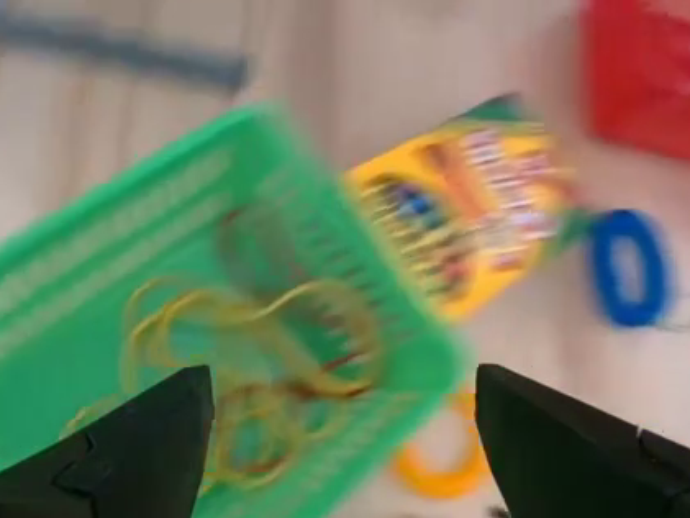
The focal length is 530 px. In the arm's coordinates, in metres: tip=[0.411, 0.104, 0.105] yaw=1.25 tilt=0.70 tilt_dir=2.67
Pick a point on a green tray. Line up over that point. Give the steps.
Green tray: pixel (17, 328)
Going straight down, the gripper lands at: (296, 436)
Gap right in the picture: about -0.096 m
Gap up in the picture: about 0.030 m
Picture right, in the arm's axes = (cos(yaw), sin(yaw)) = (cos(1.25), sin(1.25)) = (0.315, 0.949)
Picture up, in the arm's axes = (-sin(yaw), cos(yaw)) = (-0.949, 0.315)
Move = gap right * picture right + gap up * picture up = -0.096 * (0.315, 0.949) + 0.030 * (-0.949, 0.315) = (-0.059, -0.082) m
New position = tip + move = (0.411, 0.104) + (-0.059, -0.082) = (0.352, 0.022) m
Distance to move = sqrt((-0.059)^2 + (-0.082)^2) = 0.101 m
Lined up already (within 0.02 m)? 0.101 >= 0.02, so no
